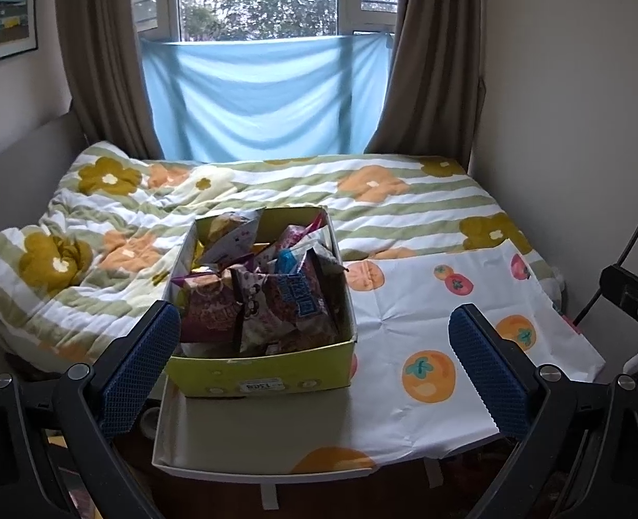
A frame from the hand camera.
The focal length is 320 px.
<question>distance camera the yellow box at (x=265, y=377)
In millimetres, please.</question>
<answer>403 mm</answer>
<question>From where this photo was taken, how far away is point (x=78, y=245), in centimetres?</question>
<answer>88.6 cm</answer>
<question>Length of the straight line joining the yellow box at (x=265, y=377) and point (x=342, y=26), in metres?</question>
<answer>1.662 m</answer>
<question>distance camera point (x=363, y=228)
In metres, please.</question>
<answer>1.146 m</answer>
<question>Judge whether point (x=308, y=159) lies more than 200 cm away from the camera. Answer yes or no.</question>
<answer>no</answer>
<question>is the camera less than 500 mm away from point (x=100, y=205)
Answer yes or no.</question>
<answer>no</answer>
